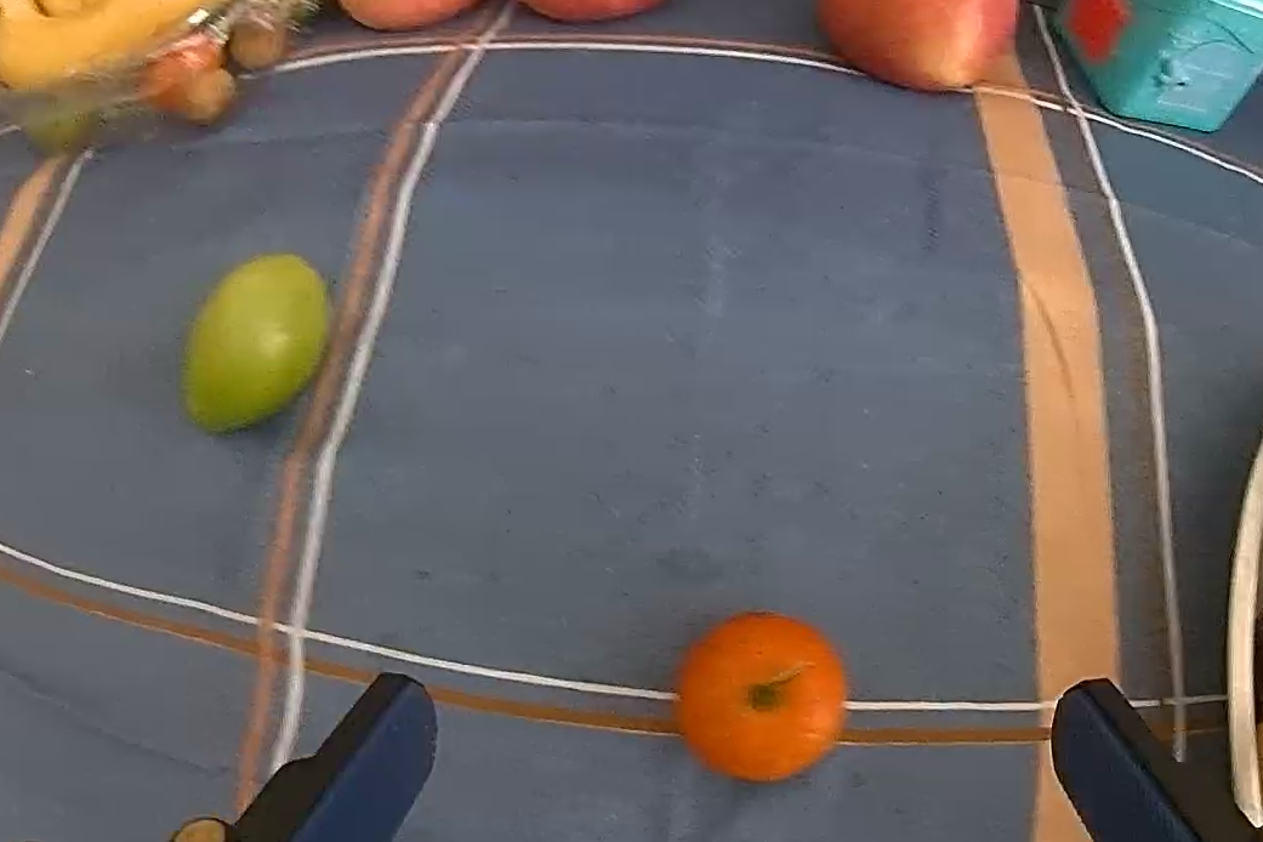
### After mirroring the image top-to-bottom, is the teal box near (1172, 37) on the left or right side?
right

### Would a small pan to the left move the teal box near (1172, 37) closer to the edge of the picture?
yes

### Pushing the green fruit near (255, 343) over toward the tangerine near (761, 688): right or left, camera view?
right

